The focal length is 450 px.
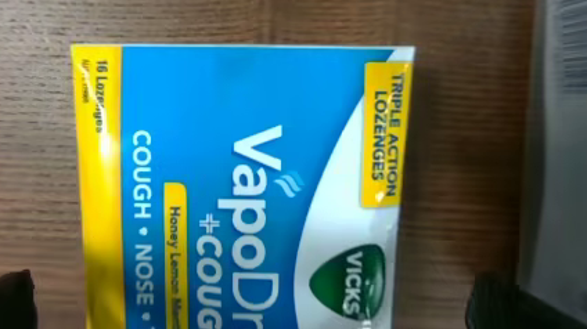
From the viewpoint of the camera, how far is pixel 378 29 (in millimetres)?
131

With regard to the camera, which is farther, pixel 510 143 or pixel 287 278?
pixel 510 143

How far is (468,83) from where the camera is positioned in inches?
5.34

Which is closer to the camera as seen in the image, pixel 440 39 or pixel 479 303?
pixel 479 303

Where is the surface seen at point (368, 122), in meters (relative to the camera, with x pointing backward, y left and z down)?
(-0.105, -0.017, -0.010)

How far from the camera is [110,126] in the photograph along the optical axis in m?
0.10

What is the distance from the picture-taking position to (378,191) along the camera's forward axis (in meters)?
0.11

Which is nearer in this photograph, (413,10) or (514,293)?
(514,293)

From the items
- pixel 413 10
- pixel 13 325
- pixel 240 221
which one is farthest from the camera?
pixel 413 10

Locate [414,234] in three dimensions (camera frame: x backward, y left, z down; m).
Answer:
(-0.143, -0.037, 0.021)

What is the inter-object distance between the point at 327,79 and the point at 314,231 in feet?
0.12

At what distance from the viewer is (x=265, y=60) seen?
0.10 meters

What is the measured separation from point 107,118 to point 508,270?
5.01 inches

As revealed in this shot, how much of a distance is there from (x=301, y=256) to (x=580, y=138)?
0.07m

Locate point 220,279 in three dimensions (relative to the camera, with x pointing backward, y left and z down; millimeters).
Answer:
(-108, 18, 28)

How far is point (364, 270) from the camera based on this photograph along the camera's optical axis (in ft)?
0.36

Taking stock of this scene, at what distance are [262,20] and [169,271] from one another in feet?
0.24

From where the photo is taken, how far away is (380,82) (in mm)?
104

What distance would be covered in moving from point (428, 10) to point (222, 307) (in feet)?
0.33

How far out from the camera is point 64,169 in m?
0.13

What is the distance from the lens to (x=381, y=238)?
11.0 cm

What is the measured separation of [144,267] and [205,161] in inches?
1.18

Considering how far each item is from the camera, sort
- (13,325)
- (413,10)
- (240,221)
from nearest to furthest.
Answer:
(13,325) < (240,221) < (413,10)
